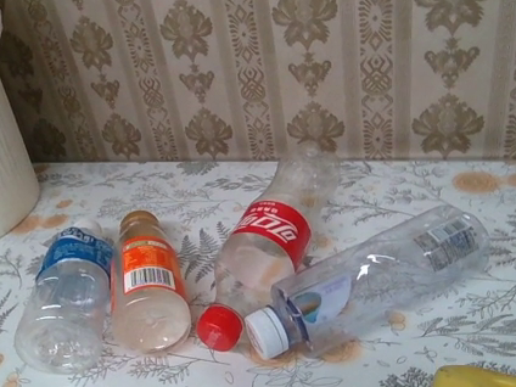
A graduated filter darkens the photo progressively toward its bottom edge. Which of the red-labelled bottle at (x=267, y=245) or the red cap at (x=218, y=327) gets darkened more? -> the red cap
If the photo were a map with north at the top, would the red-labelled bottle at (x=267, y=245) be north of the white cap at (x=267, y=334)? -> yes
